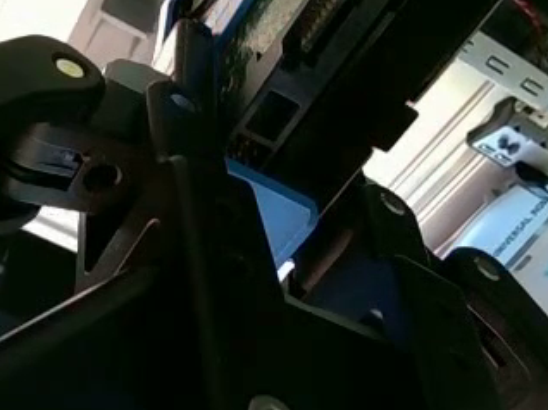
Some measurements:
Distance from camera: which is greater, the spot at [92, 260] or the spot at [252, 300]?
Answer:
My answer is the spot at [92, 260].
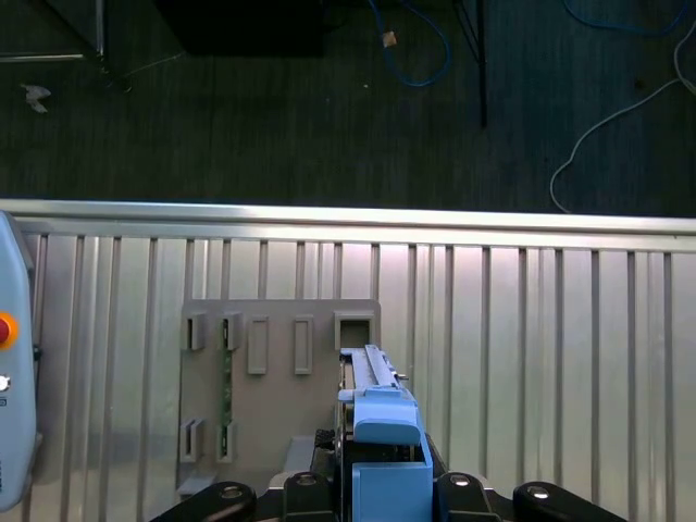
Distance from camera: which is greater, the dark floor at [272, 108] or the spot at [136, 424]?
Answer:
My answer is the dark floor at [272, 108].
